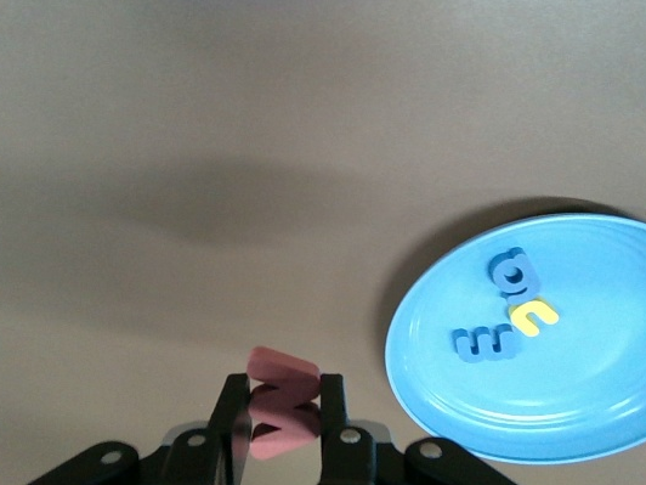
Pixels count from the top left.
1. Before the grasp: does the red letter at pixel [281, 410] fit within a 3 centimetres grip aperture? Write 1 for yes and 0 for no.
1
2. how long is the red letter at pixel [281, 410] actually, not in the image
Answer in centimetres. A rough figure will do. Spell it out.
Three centimetres
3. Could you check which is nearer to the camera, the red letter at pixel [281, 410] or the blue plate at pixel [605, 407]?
The red letter
